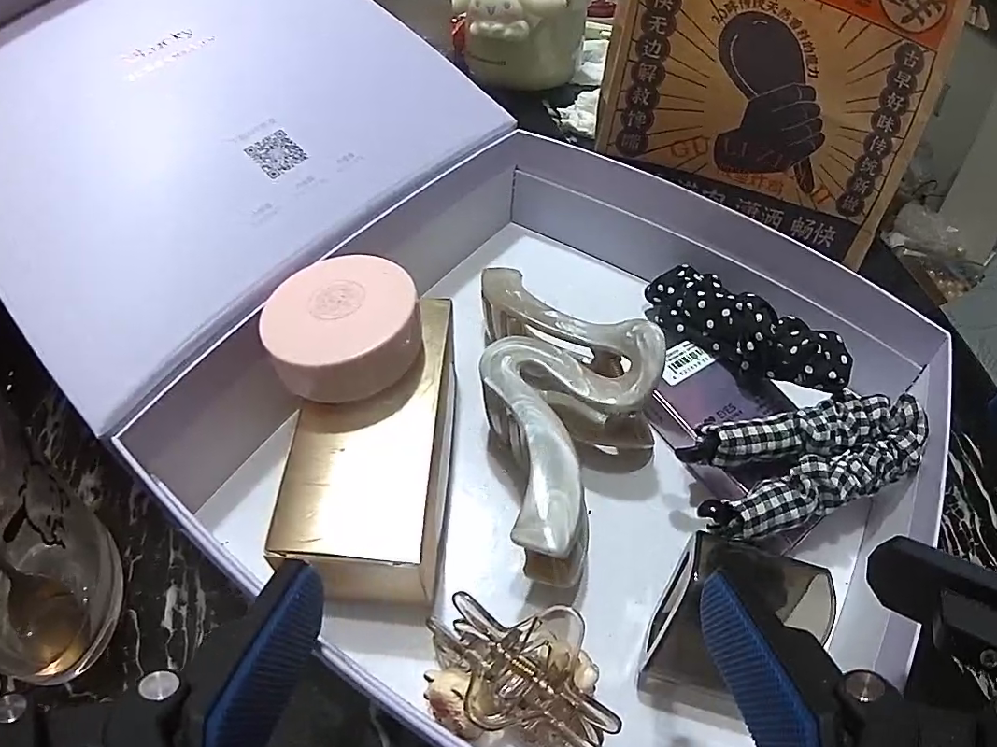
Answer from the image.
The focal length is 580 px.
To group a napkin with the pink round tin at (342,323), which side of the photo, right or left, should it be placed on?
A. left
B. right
A
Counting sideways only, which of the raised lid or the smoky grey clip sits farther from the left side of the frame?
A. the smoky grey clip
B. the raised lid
A
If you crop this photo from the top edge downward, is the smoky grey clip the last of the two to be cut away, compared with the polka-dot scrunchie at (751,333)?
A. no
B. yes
B
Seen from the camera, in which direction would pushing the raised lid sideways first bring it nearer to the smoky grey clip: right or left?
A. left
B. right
B
